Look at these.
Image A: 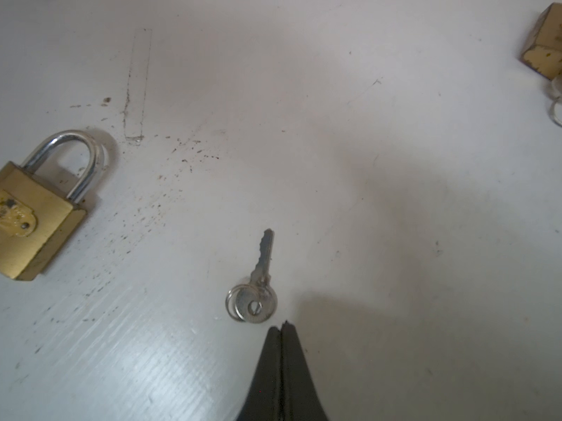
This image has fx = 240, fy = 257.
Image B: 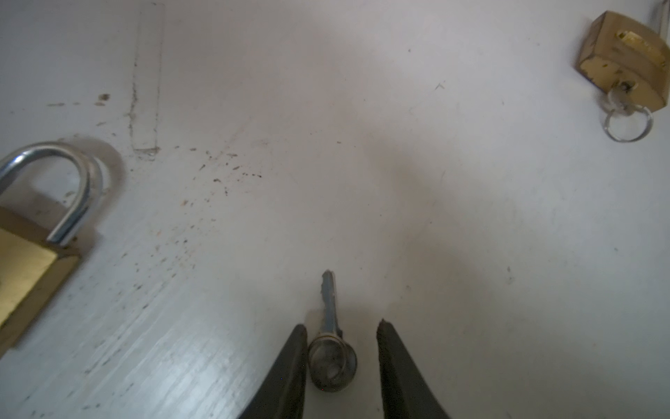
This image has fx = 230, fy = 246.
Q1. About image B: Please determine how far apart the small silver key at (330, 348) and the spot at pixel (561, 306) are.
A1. ~11.7 centimetres

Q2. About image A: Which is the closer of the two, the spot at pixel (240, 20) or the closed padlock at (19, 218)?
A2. the closed padlock at (19, 218)

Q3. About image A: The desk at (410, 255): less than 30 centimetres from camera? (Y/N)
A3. Y

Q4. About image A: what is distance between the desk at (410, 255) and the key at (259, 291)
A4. ~8.2 centimetres

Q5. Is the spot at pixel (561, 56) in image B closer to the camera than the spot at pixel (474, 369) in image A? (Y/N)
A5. N

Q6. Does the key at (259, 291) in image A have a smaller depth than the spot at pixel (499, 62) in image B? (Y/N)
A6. Y

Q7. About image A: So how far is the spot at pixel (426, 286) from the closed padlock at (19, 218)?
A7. ~20.6 centimetres

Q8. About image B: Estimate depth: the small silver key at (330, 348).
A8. ~9.7 centimetres

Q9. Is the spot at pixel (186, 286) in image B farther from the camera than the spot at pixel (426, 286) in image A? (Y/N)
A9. N

